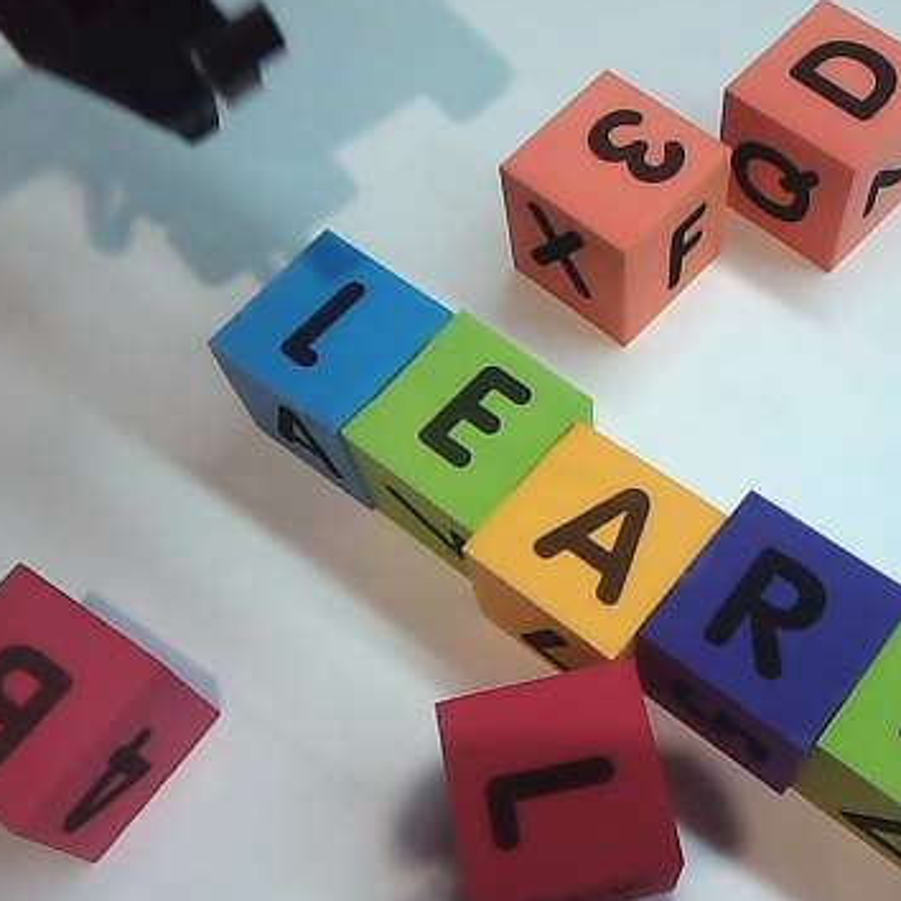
Query: If we keep only the pixel columns to the right of the red block at (39, 708)'s center, is the purple block at (764, 637)'s center kept?
Result: yes
Query: Does a band rising from the image's bottom edge touch the purple block at (764, 637) before it touches the blue block at (334, 327)?
Result: yes
Query: If the picture were reflected across its vertical centre line, is the red block at (39, 708) then to the right or left of the purple block at (764, 637)?
Result: right
